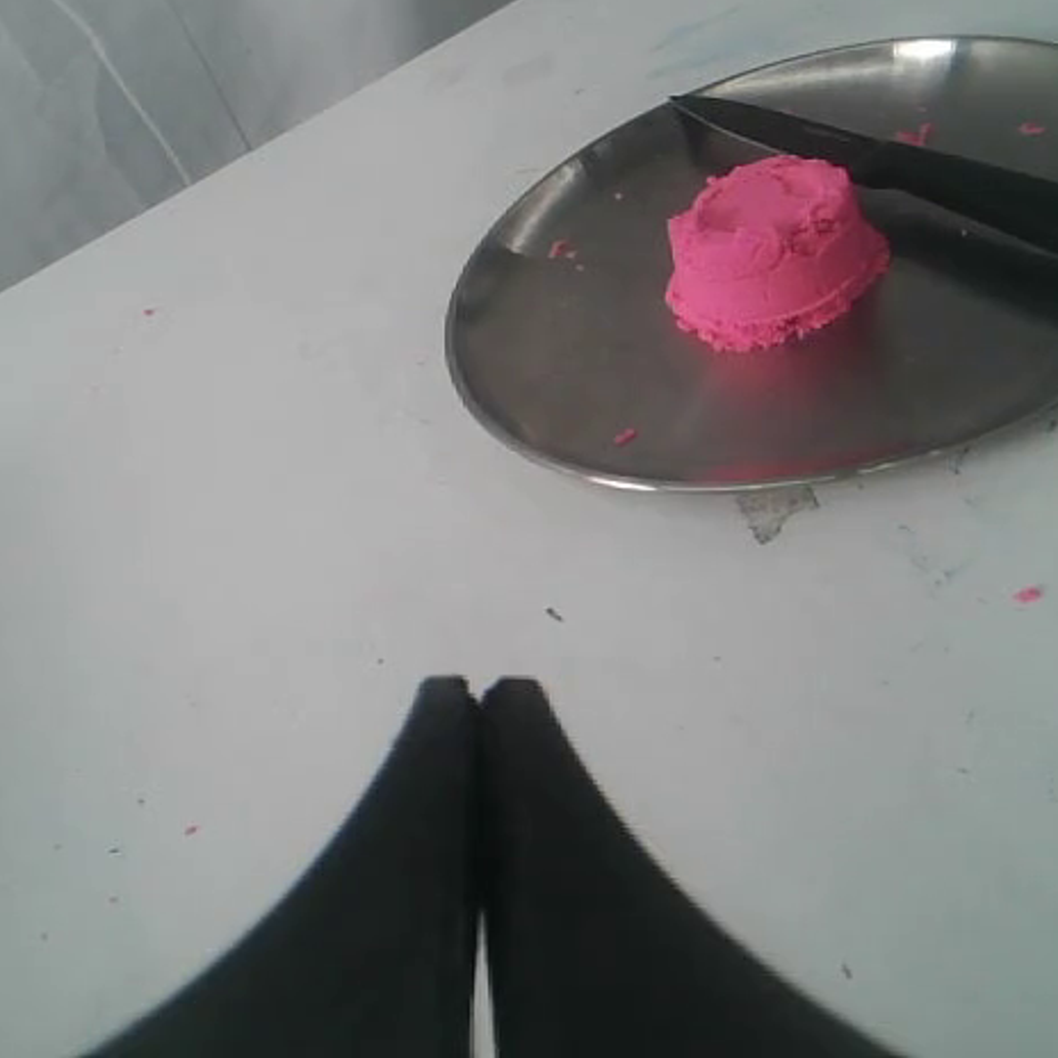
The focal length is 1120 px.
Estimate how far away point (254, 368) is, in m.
0.516
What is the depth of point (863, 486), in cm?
33.1
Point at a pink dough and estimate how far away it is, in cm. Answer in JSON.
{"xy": [776, 249], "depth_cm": 36.3}
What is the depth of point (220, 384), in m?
0.517
